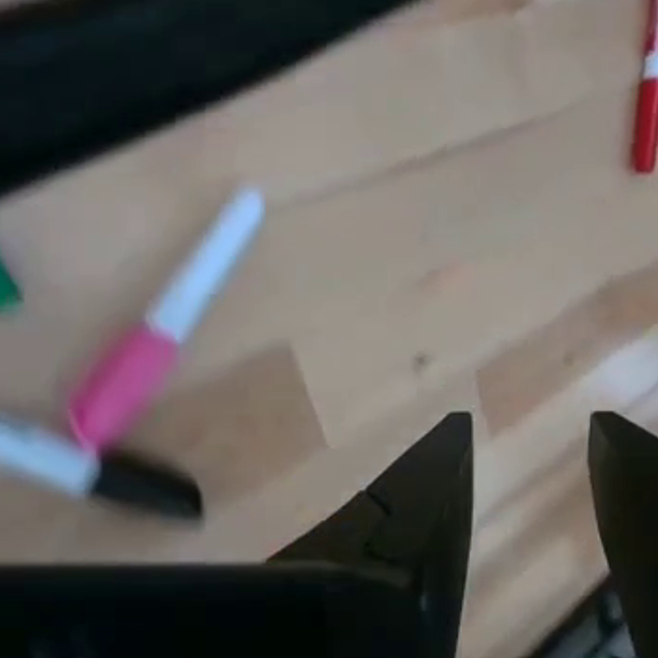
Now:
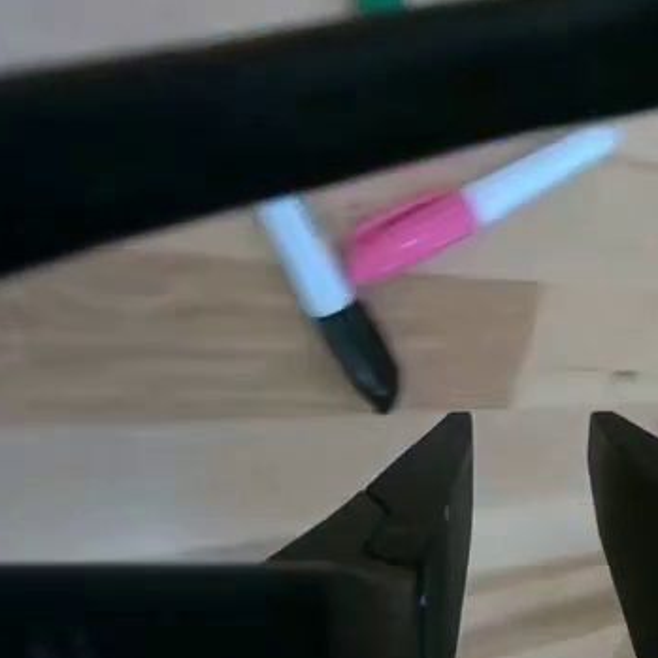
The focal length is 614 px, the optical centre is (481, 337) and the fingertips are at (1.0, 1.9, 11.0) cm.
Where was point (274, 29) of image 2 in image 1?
out of view
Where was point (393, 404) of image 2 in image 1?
[202, 509]
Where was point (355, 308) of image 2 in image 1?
[112, 460]
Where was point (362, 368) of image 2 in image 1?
[160, 497]
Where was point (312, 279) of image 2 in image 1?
[46, 466]
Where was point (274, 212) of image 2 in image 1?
out of view
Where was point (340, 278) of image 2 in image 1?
[75, 447]
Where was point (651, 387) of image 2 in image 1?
[455, 356]
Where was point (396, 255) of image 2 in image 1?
[122, 398]
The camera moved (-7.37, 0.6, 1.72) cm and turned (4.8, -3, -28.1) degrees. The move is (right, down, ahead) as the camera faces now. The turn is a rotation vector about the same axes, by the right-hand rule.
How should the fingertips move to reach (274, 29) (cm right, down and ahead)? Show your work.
Same point in image 1: out of view, so can't triangulate
Depth ≈ 13.4 cm
Right of the camera = (x − centre x) × depth ÷ focal length = (274 − 481) × 13.4 ÷ 614 = -4.5 cm
Down from the camera = (y − centre y) × depth ÷ focal length = (29 − 337) × 13.4 ÷ 614 = -6.7 cm
From the fingertips = (right, down, depth) − fingertips = (-4.5, -6.7, 13.4) − (1.0, 1.9, 11.0) = (-5.5, -8.6, 2.4) cm
Between the fingers? no
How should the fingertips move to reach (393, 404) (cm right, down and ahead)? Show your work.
Same point in image 1: (202, 509)
Lens distortion: small
With the camera's turn undone = (202, 509) rotated by (-4.8, 3, 28.1) degrees = (175, 414)
Shift in x = 175 − 393 = -218 px
Pixels from centre = 175 − 481 = -306 px
Depth = (focal length × move right − pixels from centre × move ahead) ÷ shift = (614 × (-7.37) − (-306) × 1.72) ÷ (-218) = (-4525.18 − (-526.32)) ÷ (-218) = -3998.86 ÷ (-218) = 18.3 cm
Right of the camera = (x − centre x) × depth ÷ focal length = (393 − 481) × 18.3 ÷ 614 = -2.6 cm
Down from the camera = (y − centre y) × depth ÷ focal length = (404 − 337) × 18.3 ÷ 614 = 2.0 cm
From the fingertips = (right, down, depth) − fingertips = (-2.6, 2.0, 18.3) − (1.0, 1.9, 11.0) = (-3.6, 0.1, 7.3) cm
Between the fingers? no
